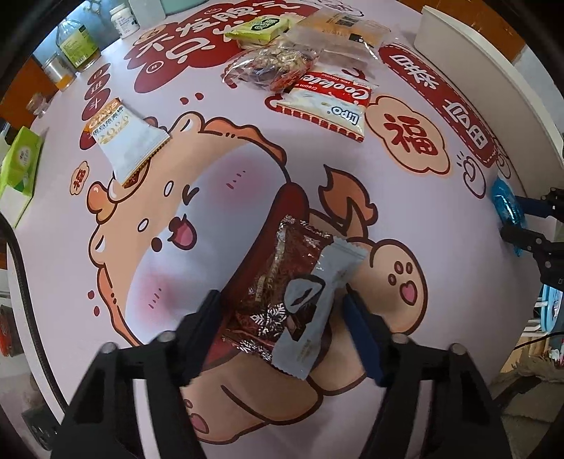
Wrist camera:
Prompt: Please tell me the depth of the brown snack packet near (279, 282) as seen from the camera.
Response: 0.112 meters.

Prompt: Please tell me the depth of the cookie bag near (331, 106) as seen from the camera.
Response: 0.132 meters.

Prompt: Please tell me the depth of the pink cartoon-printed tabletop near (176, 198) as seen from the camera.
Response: 0.135 meters.

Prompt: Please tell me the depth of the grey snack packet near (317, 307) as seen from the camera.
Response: 0.105 meters.

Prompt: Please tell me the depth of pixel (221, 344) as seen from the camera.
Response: 0.117 meters.

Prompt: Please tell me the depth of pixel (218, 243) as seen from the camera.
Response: 0.129 meters.

